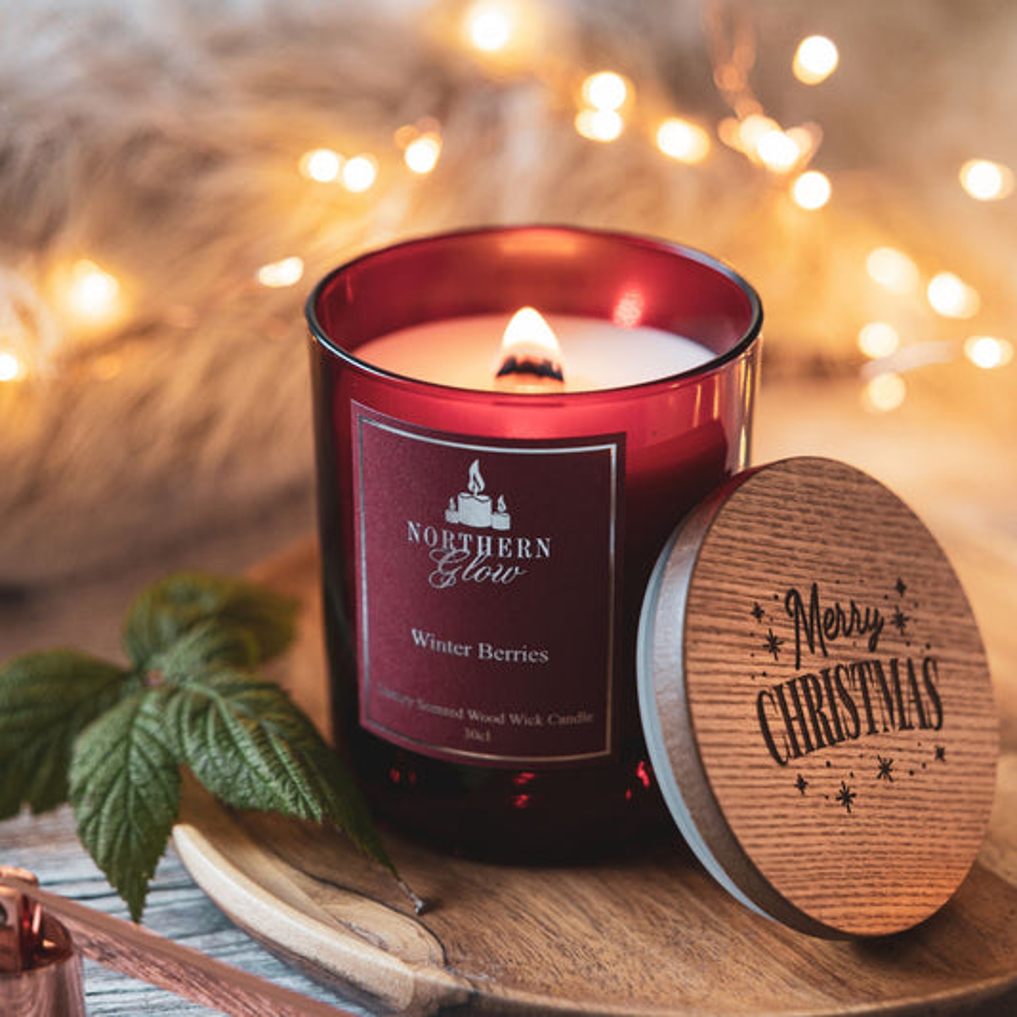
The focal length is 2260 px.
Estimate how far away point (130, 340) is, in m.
0.535
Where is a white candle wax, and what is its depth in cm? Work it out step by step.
Pixel: (577, 342)
Endpoints: (355, 350), (710, 353)
Apparent size = sqrt((710 - 355)^2 + (353 - 350)^2) = 355 px
Actual size: about 6.8 cm
Depth = focal length * actual size / apparent size = 2260 * 6.8 / 355 = 43.3 cm
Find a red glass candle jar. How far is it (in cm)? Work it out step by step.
Pixel: (514, 525)
Endpoints: (468, 851), (554, 228)
Apparent size = sqrt((554 - 468)^2 + (851 - 228)^2) = 629 px
Actual size: about 11.0 cm
Depth = focal length * actual size / apparent size = 2260 * 11.0 / 629 = 39.5 cm
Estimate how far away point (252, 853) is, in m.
0.411
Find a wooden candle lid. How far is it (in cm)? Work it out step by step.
Pixel: (819, 699)
Endpoints: (766, 466), (872, 932)
Apparent size = sqrt((872 - 766)^2 + (932 - 466)^2) = 478 px
Actual size: about 8.1 cm
Depth = focal length * actual size / apparent size = 2260 * 8.1 / 478 = 38.3 cm
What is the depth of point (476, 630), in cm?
38.9
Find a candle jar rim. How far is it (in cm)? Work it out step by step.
Pixel: (535, 231)
Endpoints: (306, 304), (760, 308)
Apparent size = sqrt((760 - 306)^2 + (308 - 304)^2) = 454 px
Actual size: about 8.3 cm
Depth = focal length * actual size / apparent size = 2260 * 8.3 / 454 = 41.3 cm
